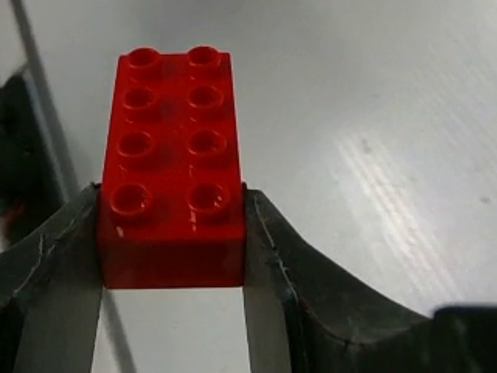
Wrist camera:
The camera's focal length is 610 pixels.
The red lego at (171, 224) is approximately 0.030 m in width.
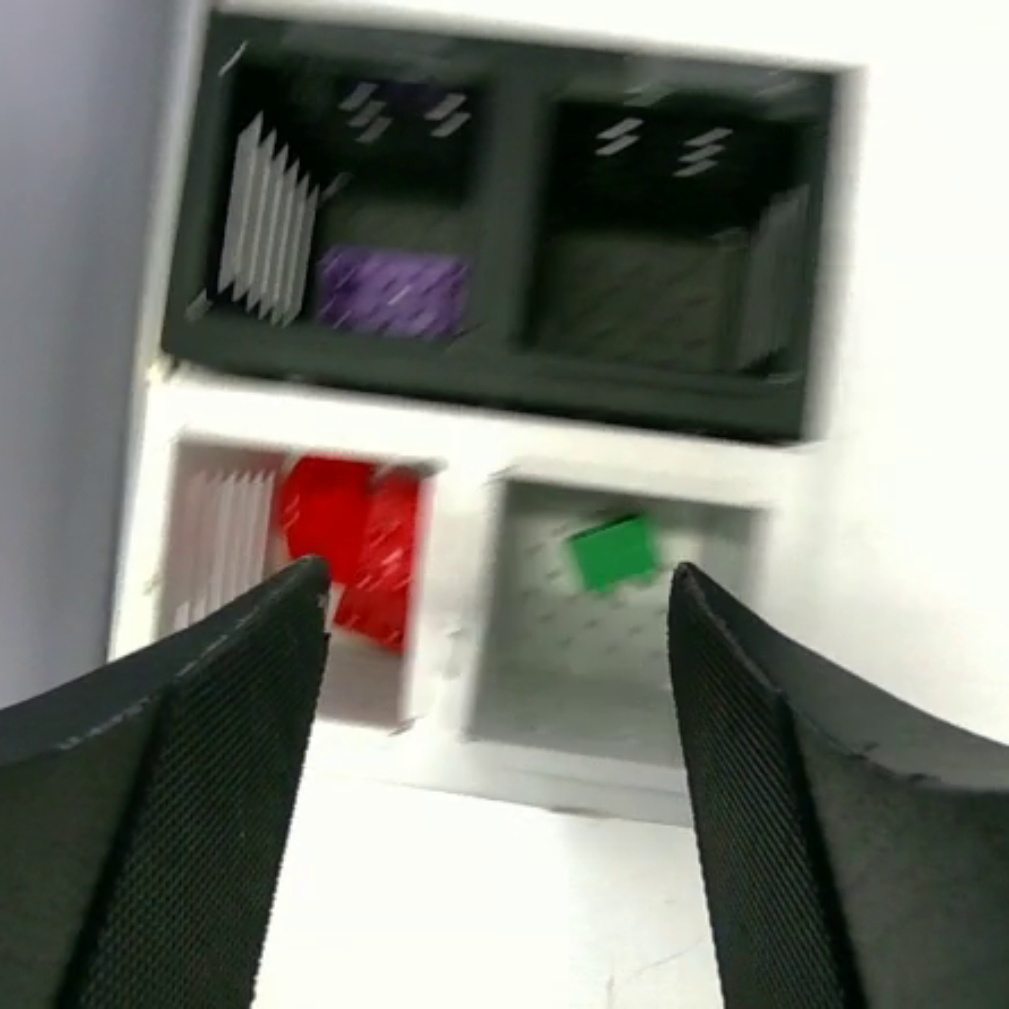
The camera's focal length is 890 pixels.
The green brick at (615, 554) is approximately 0.029 m in width.
